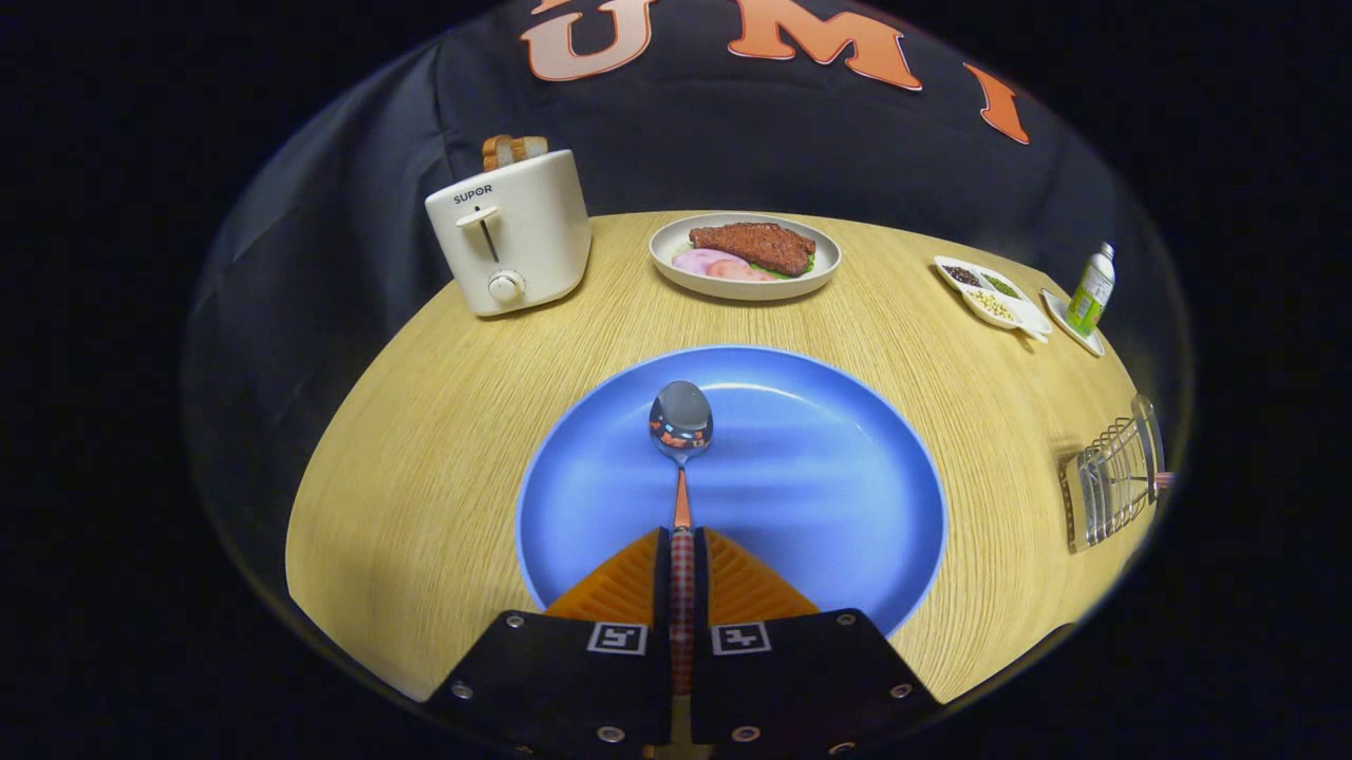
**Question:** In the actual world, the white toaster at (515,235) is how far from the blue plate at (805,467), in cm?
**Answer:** 28.8 cm

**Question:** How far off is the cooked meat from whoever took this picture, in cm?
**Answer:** 31.6 cm

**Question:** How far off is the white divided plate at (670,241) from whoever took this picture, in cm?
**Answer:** 36.0 cm

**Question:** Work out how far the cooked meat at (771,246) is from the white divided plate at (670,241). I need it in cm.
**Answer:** 11.7 cm

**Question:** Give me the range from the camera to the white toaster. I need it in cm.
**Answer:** 23.4 cm

